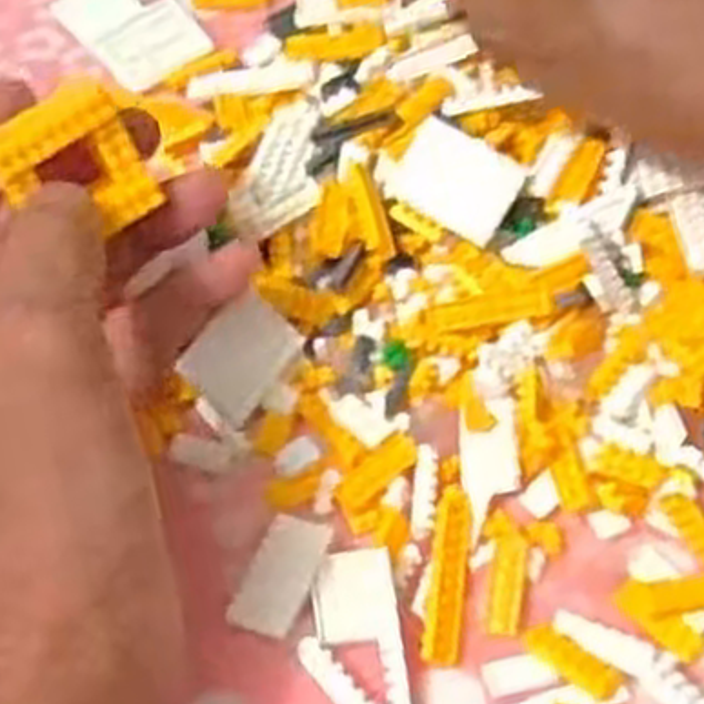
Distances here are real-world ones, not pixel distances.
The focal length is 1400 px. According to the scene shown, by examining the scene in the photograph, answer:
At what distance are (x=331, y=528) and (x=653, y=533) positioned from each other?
0.260 feet

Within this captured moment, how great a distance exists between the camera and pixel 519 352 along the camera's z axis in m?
0.370

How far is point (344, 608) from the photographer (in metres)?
0.336

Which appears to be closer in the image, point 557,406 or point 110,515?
point 110,515

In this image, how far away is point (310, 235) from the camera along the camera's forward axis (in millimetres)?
389

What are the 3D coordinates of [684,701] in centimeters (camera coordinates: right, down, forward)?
(7.6, 8.0, 32.5)

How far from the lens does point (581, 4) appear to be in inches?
13.50

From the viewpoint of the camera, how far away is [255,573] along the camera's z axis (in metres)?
0.343

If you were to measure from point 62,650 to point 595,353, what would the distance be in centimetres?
17.6

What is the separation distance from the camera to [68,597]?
0.270m

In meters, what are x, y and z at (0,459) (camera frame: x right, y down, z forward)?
(-0.070, 0.021, 0.274)

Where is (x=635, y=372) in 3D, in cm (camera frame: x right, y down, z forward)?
(7.3, 0.5, 37.0)

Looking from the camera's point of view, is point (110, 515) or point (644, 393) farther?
point (644, 393)

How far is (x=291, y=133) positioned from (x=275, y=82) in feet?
0.118

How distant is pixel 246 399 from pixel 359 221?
0.059 m

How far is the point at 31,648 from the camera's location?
0.267 m

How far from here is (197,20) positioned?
45.3cm

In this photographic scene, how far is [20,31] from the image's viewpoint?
459 mm

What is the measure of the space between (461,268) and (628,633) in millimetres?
111

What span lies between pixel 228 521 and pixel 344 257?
0.264 ft
